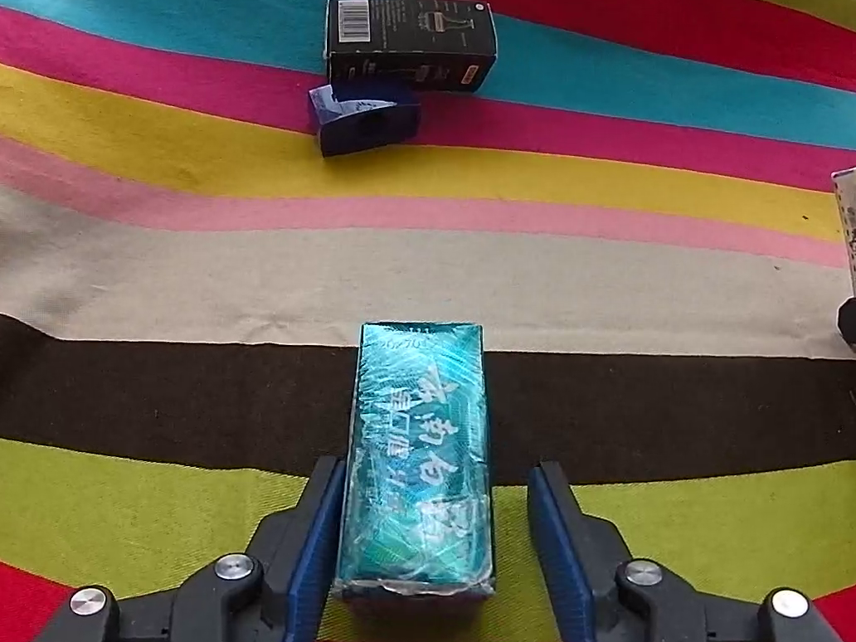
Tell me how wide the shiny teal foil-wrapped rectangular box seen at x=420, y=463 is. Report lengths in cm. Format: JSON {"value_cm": 3.0}
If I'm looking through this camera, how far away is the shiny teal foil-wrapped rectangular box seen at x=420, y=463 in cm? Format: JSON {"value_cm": 10.4}
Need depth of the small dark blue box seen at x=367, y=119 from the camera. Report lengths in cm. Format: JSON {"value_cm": 21.9}
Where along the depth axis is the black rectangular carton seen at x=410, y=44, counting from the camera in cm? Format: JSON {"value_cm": 21.1}
